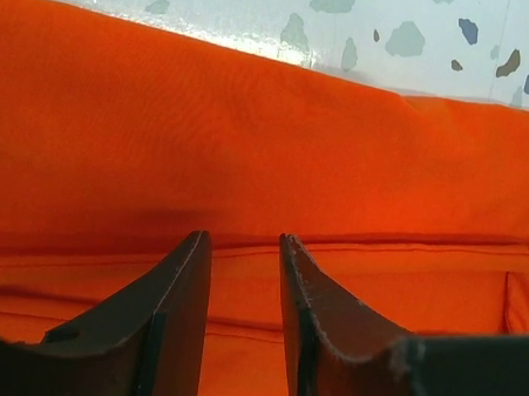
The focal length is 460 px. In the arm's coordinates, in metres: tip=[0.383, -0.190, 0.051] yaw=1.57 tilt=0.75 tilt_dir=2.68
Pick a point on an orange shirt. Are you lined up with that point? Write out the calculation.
Orange shirt: at (65, 138)
Where the gripper would land if lowered straight down: (211, 212)
Gap right in the picture ≈ -0.051 m
Gap up in the picture ≈ 0.032 m
Picture right, in the arm's axes = (cos(yaw), sin(yaw)) = (cos(1.57), sin(1.57)) = (0.001, 1.000)
Picture up, in the arm's axes = (-sin(yaw), cos(yaw)) = (-1.000, 0.001)
Move = gap right × picture right + gap up × picture up = -0.051 × (0.001, 1.000) + 0.032 × (-1.000, 0.001) = (-0.032, -0.051) m
Goal = tip + move = (0.383, -0.190) + (-0.032, -0.051) = (0.351, -0.241) m
Length of the move = √((-0.032)² + (-0.051)²) = 0.060 m
Lined up (within 0.02 m)? 0.060 ≥ 0.02, so no
